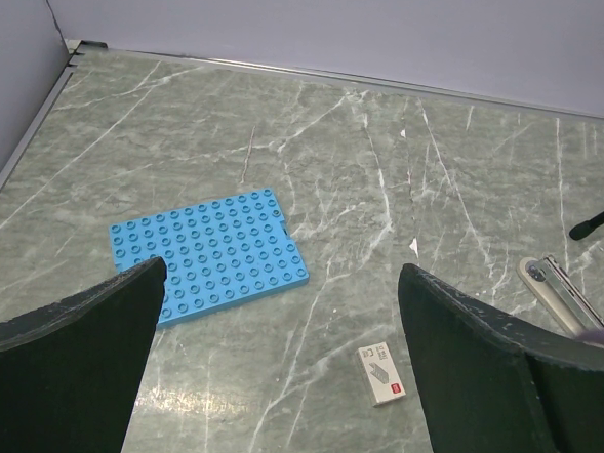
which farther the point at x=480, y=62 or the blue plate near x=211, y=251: point at x=480, y=62
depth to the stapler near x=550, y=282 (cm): 47.9
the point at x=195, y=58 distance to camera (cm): 65.3
